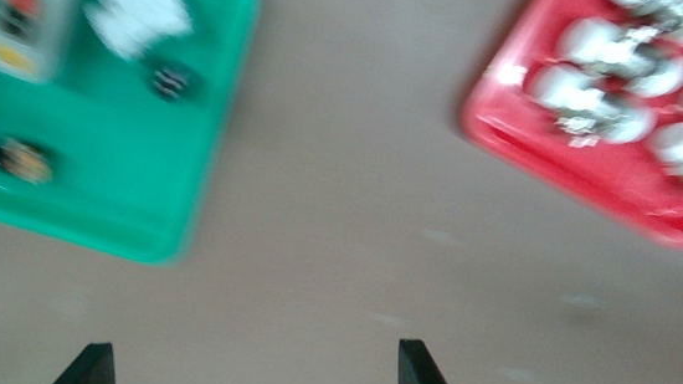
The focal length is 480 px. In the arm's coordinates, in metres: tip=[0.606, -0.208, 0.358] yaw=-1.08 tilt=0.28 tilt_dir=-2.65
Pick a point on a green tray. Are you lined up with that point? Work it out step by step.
Green tray: at (134, 150)
Spot straight below the gripper: (278, 102)
Error right in the picture ≈ -0.157 m
Error up in the picture ≈ -0.049 m
Picture right, in the arm's axes = (cos(yaw), sin(yaw)) = (cos(-1.08), sin(-1.08)) = (0.471, -0.882)
Picture up, in the arm's axes = (-sin(yaw), cos(yaw)) = (0.882, 0.471)
Move = error right × picture right + error up × picture up = -0.157 × (0.471, -0.882) + (-0.049) × (0.882, 0.471) = (-0.117, 0.115) m
New position = tip + move = (0.606, -0.208) + (-0.117, 0.115) = (0.489, -0.093) m
Length of the move = √((-0.117)² + 0.115²) = 0.164 m
Lined up (within 0.02 m)? 0.164 ≥ 0.02, so no
